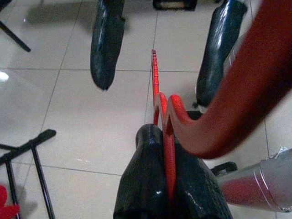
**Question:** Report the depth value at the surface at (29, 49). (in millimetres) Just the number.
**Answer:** 1060

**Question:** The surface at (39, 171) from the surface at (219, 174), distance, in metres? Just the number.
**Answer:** 0.780

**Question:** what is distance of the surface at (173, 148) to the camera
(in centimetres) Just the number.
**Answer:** 6.8

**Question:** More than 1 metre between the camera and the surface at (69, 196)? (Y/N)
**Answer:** N

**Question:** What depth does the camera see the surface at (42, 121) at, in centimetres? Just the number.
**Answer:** 92.0

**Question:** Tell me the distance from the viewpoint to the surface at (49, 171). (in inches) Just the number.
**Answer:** 33.1

